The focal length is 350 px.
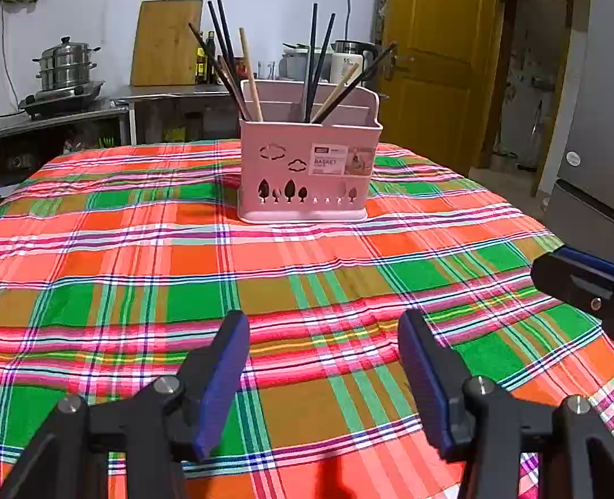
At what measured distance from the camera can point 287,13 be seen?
1.485 metres

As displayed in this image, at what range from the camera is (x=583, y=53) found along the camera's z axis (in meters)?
1.757

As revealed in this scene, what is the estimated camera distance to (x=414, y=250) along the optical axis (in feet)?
1.112

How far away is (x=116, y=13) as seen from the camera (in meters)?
1.177

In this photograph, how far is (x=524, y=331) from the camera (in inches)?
9.37

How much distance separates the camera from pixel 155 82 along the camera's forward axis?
1.392 m

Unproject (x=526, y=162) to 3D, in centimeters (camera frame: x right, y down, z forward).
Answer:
(253.6, -97.2, 333.3)

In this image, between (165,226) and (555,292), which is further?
(165,226)

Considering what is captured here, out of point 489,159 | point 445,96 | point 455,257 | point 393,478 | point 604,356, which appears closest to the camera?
point 393,478

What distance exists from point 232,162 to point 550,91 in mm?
4252

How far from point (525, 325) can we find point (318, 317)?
174 mm

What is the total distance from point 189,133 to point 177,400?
5.424 feet

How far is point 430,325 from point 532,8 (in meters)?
3.802

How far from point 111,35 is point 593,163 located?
2068mm

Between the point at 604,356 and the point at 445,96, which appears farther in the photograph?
the point at 445,96

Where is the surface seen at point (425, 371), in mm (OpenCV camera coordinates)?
(31, 33, 84)

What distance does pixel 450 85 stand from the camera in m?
1.663

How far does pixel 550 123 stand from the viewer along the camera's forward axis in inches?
91.45

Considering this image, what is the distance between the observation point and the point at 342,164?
13.83 inches

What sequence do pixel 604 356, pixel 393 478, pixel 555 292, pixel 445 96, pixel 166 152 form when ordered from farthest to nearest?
pixel 445 96 → pixel 166 152 → pixel 604 356 → pixel 393 478 → pixel 555 292

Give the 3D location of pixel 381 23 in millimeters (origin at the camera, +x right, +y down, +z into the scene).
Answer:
(389, -1199, 1537)

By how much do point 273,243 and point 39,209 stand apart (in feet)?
1.008

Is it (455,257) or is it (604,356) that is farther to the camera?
(455,257)
